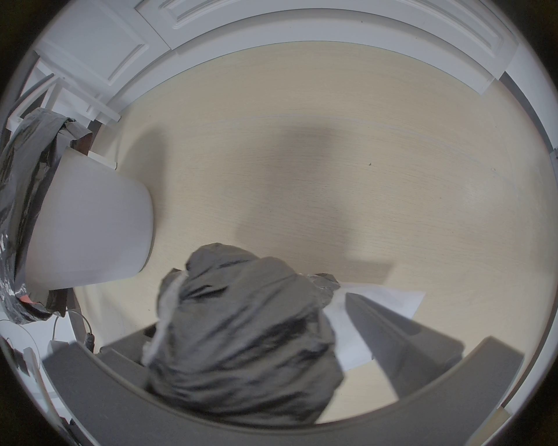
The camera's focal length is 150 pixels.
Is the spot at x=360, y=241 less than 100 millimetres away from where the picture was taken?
no
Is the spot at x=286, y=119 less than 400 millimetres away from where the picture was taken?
yes
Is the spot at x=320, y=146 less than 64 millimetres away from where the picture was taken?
no
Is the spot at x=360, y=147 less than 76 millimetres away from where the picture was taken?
no
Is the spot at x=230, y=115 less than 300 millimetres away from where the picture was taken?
yes
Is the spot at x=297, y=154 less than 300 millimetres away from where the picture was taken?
yes
